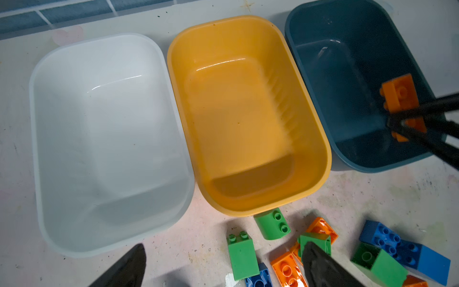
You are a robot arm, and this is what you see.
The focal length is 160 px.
When the green brick at <270, 220> is pulled away from the green lego at <372, 259>, which side of the green brick at <270, 220> goes last, left or right?

Right.

Of the green lego at <372, 259> or the green brick at <270, 220>, which would a right-moving sweep hit last?

The green lego.

Is the blue brick at <376, 235> lost if only the right half of the frame is kept?

No.

Which side of the image is free of the blue brick at <376, 235>, right or left?

Left.

